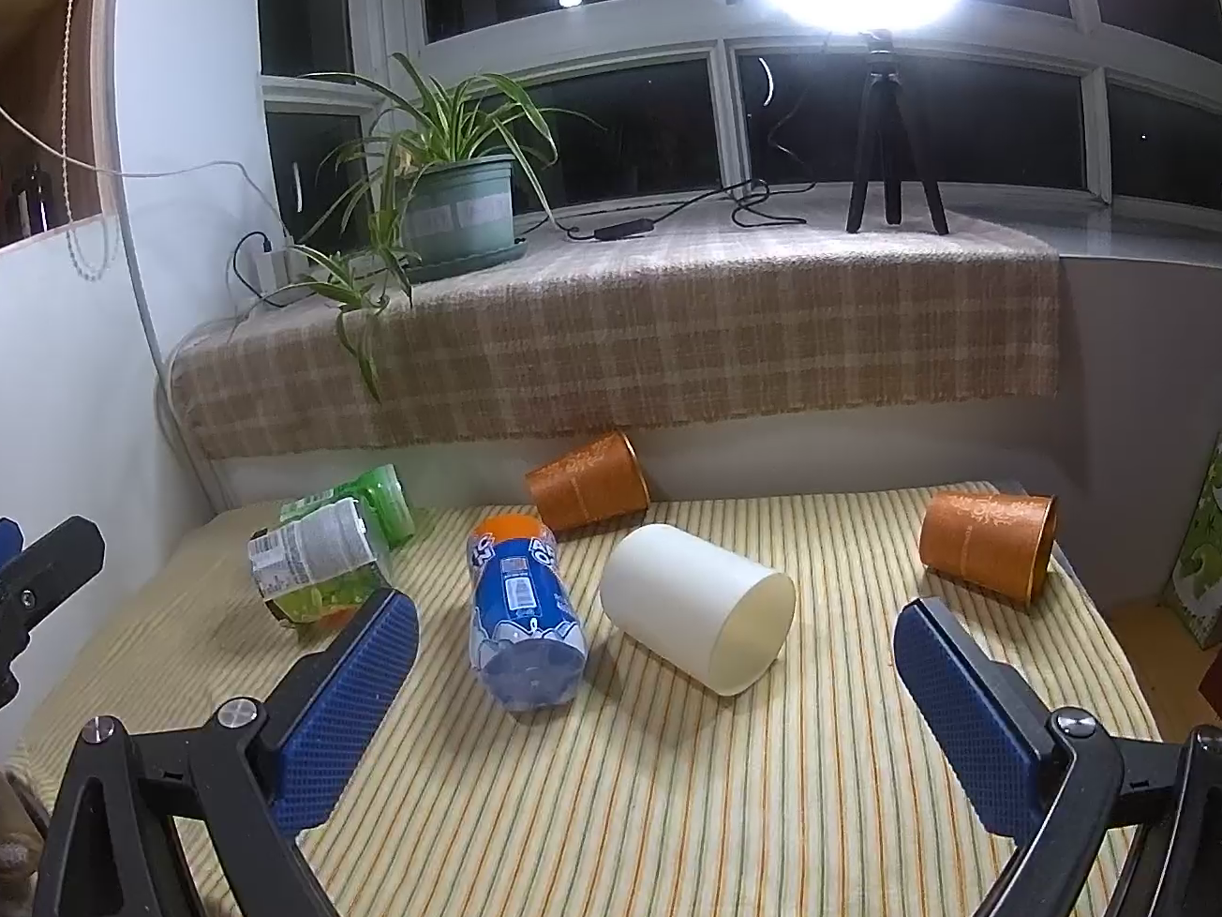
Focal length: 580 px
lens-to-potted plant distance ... 522 millimeters.
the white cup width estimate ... 67 millimeters.
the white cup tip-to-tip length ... 110 millimeters.
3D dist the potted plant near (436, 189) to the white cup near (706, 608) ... 478 millimeters.
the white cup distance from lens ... 273 millimeters.
